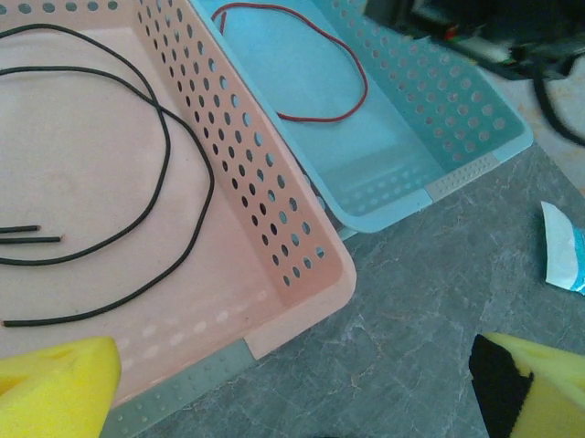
How should I move, left or right, to get my gripper in line with the blue-white packet?
1. right
2. left
1
What 3D move, in the hand's own frame, puts the fingertips on the blue basket seen at <433, 127>?
1. right 0.134 meters, then up 0.003 meters, then forward 0.279 meters
2. left 0.134 meters, then up 0.003 meters, then forward 0.279 meters
1
How far are the tips of the gripper jaws from the pink basket seen at <269, 269>?
1. 0.146 meters
2. 0.230 meters
1
How much does the wrist need to advance for the fingertips to be even with the blue-white packet?
1. 0.826 meters
2. 0.236 meters
3. 0.441 meters
2
